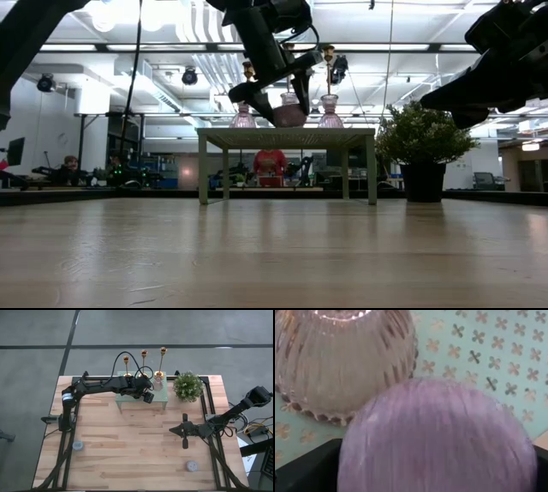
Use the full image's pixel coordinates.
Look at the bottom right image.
The pale mint-green stand at (x=528, y=357) is located 7.8cm from the end effector's fingertips.
The up/down move of the end effector in its own frame that lines it up with the green stand at (x=537, y=375) is 2.0cm up.
In the pointing direction, the distance still to close between the jaws and the green stand at (x=537, y=375) is 4.4cm.
Relative to my fingers, the green stand at (x=537, y=375) is on my right.
